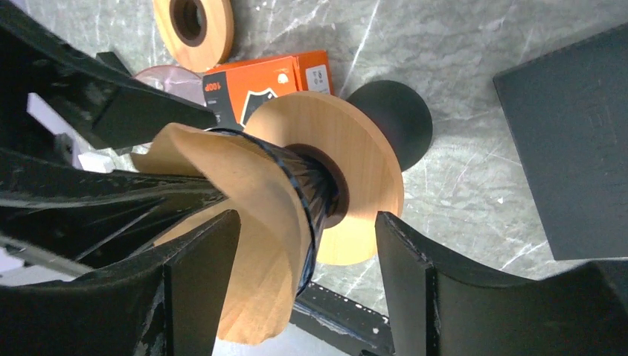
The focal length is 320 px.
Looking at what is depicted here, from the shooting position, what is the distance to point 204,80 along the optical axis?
14.00 inches

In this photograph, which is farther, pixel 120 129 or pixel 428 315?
pixel 120 129

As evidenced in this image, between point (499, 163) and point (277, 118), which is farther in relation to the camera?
point (499, 163)

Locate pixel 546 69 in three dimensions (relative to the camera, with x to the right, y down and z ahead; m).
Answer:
(0.158, -0.073, 0.214)

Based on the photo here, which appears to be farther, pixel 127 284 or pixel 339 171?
pixel 339 171

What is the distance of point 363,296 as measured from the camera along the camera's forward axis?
43.8 centimetres

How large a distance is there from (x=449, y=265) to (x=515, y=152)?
0.23 metres

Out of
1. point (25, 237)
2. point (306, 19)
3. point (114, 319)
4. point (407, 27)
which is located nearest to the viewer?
point (114, 319)

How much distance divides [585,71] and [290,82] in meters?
0.21

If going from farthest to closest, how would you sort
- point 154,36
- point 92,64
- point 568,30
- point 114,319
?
point 154,36, point 568,30, point 92,64, point 114,319

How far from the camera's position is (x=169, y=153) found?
15.1 centimetres

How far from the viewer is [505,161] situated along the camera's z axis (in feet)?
0.90

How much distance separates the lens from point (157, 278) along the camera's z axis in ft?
0.25

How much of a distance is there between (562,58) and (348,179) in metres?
0.16

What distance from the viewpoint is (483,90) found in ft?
0.86

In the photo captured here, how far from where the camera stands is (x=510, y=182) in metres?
0.28

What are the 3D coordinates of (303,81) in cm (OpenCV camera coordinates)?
(-0.9, -8.7, 29.0)

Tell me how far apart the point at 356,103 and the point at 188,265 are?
229 mm

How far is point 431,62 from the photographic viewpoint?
0.897ft

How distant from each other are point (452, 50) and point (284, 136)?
0.539 ft

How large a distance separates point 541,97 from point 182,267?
249mm

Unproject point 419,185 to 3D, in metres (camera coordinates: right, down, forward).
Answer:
(0.107, 0.007, 0.326)

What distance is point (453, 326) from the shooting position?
0.211 ft
